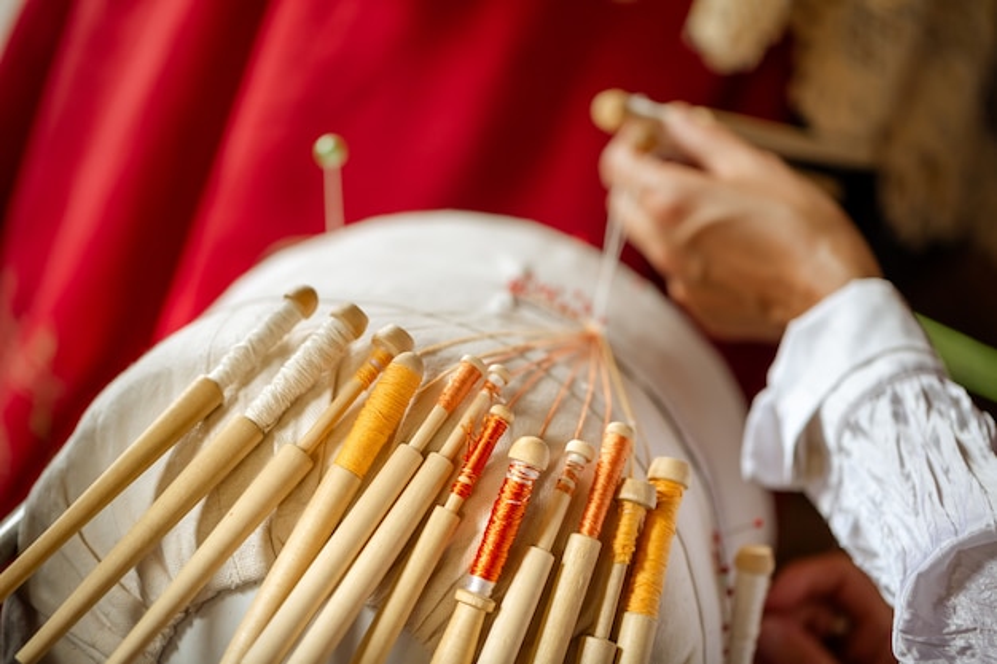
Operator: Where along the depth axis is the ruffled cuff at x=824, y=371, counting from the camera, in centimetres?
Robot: About 42.2 centimetres
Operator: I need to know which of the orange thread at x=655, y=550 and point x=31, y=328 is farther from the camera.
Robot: Point x=31, y=328
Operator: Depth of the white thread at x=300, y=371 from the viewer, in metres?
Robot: About 0.346 metres
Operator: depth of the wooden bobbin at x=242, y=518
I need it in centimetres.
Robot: About 32.6 centimetres
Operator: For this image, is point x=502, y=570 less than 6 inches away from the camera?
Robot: No
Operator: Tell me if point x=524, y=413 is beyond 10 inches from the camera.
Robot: Yes
